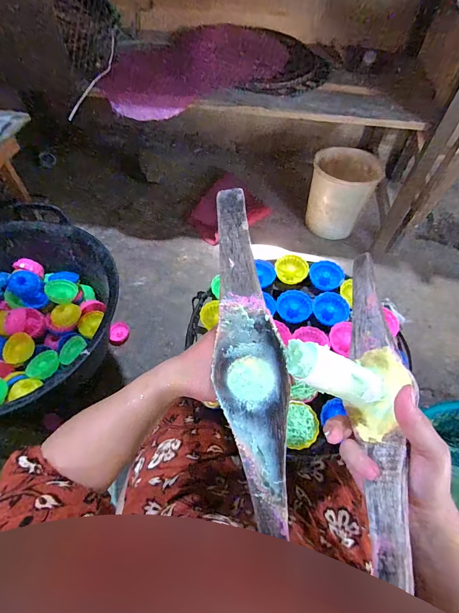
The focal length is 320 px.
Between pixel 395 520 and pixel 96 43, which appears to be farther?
pixel 96 43

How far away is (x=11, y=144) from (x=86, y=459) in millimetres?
851

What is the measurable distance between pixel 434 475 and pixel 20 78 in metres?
1.21

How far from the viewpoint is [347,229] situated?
1.16m

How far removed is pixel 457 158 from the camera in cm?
85.8

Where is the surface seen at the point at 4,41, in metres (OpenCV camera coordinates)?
(-0.559, -0.658, 0.796)

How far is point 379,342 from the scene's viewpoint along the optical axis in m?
0.30

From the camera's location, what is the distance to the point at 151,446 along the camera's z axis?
0.59 metres

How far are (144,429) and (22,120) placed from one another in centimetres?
87.7

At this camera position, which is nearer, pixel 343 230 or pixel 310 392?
pixel 310 392

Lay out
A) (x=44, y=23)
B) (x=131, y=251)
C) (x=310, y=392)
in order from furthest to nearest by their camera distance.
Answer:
(x=131, y=251) → (x=44, y=23) → (x=310, y=392)

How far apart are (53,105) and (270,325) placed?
1.09m

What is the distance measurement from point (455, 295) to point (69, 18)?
1.38 metres

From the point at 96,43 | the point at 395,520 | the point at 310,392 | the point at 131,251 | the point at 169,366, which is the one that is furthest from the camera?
the point at 131,251

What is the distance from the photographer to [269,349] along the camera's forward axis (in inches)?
10.32

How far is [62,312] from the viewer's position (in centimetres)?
66.8

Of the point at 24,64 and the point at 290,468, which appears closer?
the point at 290,468

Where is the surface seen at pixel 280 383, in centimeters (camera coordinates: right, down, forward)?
(4.2, 6.3, 26.4)

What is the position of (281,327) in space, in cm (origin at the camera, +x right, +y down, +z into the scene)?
(8.5, 3.4, 52.7)

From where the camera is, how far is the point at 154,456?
1.877 feet

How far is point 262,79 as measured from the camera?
916 mm

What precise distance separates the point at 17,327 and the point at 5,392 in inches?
5.42

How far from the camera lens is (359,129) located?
130.3 centimetres
